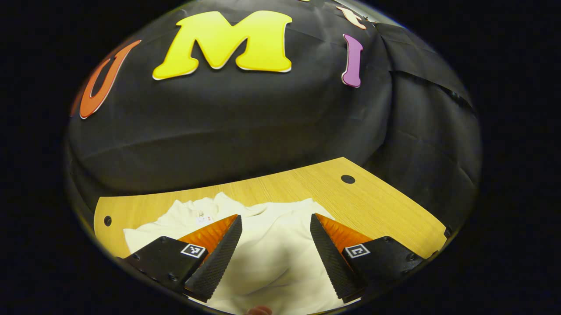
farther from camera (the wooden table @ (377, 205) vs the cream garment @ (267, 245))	The wooden table
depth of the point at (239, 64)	23.9 cm
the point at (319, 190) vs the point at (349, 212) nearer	The point at (349, 212)
